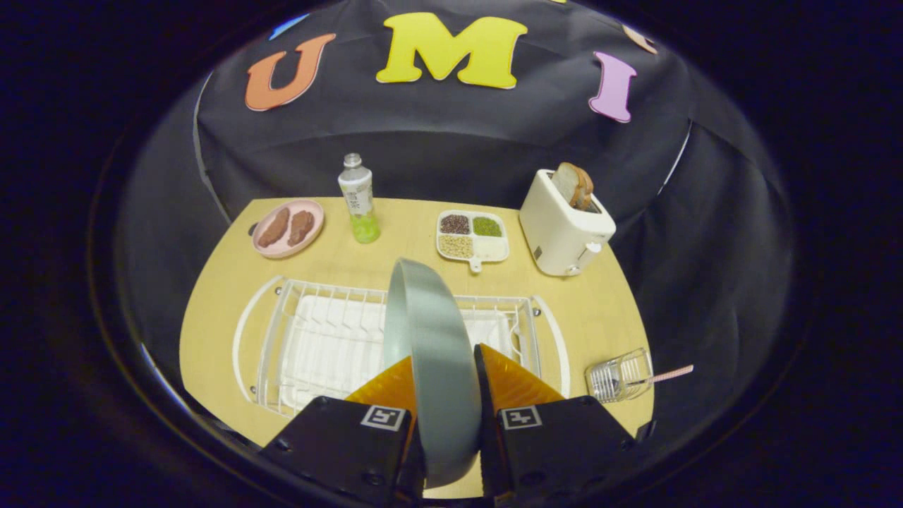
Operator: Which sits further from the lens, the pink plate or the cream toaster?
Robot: the pink plate
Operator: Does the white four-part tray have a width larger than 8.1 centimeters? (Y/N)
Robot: Y
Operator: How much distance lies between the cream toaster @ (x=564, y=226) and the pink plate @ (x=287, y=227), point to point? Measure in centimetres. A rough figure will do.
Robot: ~65 centimeters
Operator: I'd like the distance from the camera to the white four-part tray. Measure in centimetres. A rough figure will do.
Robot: ~53 centimeters
